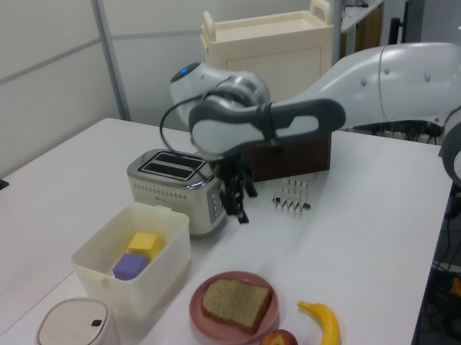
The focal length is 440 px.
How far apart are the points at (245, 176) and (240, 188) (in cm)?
3.9
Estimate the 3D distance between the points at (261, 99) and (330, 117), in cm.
16.7
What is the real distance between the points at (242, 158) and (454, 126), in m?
0.42
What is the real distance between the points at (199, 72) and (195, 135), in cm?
13.1
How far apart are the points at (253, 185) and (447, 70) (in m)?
0.51
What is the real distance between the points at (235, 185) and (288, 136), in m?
0.26
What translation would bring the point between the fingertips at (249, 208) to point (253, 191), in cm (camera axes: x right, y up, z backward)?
0.9, 3.7, -2.3
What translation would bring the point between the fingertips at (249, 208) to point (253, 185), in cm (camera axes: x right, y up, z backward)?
0.9, 5.3, -1.1
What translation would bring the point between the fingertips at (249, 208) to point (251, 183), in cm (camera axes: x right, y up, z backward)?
0.5, 5.6, -1.3
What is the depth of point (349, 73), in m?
0.62
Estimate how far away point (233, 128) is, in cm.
68.4
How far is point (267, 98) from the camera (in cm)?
78.4
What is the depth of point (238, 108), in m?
0.69
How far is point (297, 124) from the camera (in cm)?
64.8
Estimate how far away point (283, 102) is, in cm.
65.4
